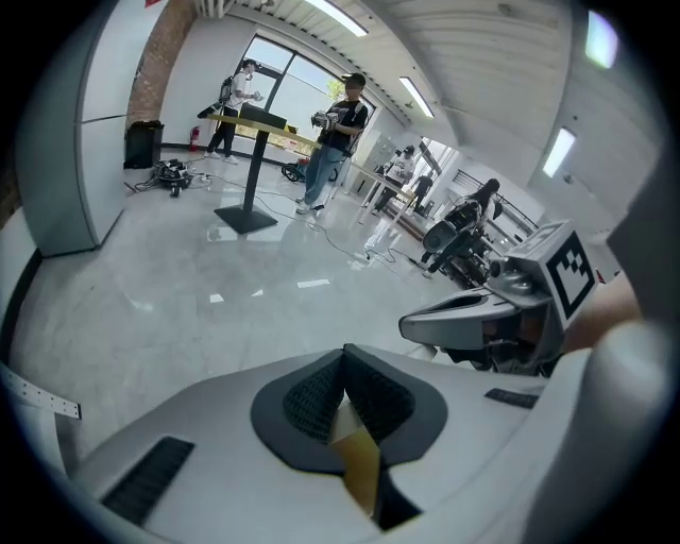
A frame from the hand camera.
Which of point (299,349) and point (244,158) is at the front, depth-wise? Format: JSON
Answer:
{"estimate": "point (299,349)"}
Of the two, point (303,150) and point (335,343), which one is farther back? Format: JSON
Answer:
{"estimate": "point (303,150)"}
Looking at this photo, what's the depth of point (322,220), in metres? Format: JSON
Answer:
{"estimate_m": 1.81}
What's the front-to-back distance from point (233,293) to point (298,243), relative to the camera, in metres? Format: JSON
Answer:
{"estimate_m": 0.55}
